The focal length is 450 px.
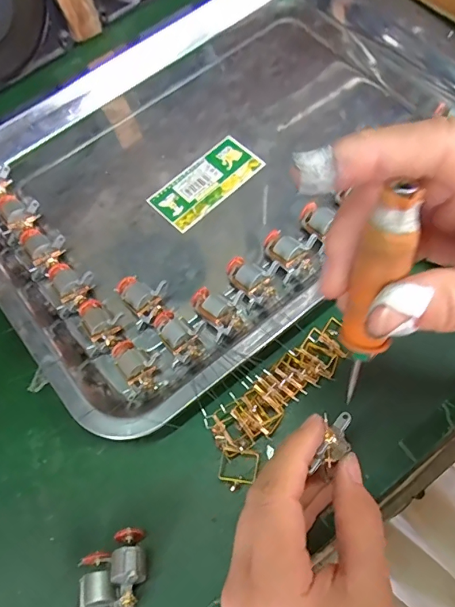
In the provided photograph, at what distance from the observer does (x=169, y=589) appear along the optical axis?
217 mm

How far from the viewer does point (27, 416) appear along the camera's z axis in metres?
0.27

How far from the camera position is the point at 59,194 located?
1.118 feet

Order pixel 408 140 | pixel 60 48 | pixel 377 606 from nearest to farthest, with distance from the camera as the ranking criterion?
pixel 408 140 < pixel 377 606 < pixel 60 48

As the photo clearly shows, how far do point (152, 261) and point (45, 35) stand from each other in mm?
223

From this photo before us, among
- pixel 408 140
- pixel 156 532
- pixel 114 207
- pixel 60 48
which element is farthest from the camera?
pixel 60 48

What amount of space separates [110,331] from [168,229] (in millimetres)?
85

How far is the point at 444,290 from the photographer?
134mm

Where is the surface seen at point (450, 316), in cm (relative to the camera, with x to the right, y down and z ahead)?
(6.8, 0.4, 13.5)

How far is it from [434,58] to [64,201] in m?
0.29

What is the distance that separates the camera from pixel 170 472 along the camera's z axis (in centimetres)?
24.3

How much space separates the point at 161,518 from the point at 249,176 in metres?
0.23

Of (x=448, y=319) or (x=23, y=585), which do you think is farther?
(x=23, y=585)

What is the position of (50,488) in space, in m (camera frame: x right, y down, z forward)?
(-0.098, 0.103, 0.251)

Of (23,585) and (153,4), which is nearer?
(23,585)

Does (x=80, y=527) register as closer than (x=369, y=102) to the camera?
Yes

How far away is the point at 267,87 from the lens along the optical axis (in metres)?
0.36

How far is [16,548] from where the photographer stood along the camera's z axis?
0.24m

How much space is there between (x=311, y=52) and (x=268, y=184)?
13.1 centimetres

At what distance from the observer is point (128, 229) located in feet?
1.05

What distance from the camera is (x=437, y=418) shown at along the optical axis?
23.6cm

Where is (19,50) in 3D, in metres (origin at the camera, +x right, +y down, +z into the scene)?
(-0.163, -0.198, 0.391)

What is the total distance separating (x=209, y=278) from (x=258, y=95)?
15.6 centimetres
